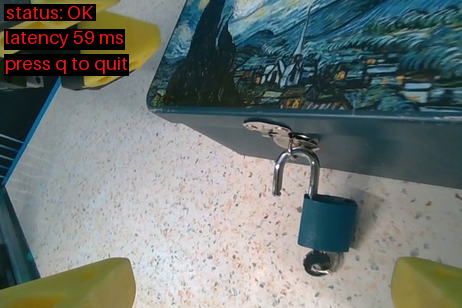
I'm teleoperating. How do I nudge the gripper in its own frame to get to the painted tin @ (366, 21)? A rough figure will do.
Along the gripper's own axes, the painted tin @ (366, 21) is offset from the fingertips by 3 cm to the right, 6 cm up and 5 cm forward.
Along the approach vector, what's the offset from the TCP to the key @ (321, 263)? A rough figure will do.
The key @ (321, 263) lies ahead of the gripper tips, along the gripper axis, by 5 cm.
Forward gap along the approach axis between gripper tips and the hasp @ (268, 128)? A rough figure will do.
Moving straight along its axis, the tool tip reaches the level of the hasp @ (268, 128) after 5 cm.
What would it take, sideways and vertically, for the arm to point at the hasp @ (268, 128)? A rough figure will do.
Aiming the tool tip at the hasp @ (268, 128) without moving forward requires 0 cm to the right and 2 cm up.
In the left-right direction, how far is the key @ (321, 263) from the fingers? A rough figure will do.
The lateral shift required before the jaws line up with the key @ (321, 263) is 3 cm to the right.
